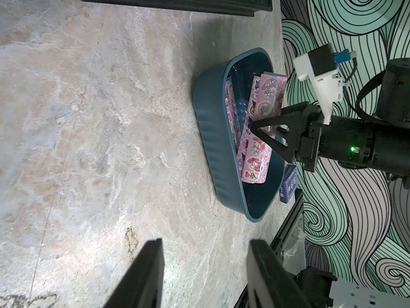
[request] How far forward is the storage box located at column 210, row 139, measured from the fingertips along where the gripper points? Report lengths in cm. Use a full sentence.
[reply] The forward offset of the storage box located at column 210, row 139 from the gripper's fingertips along the approach axis is 21.9 centimeters.
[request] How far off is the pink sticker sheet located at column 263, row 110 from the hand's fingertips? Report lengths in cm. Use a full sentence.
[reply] The pink sticker sheet located at column 263, row 110 sits 30.2 centimeters from the gripper's fingertips.
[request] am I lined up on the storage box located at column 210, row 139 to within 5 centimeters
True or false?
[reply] false
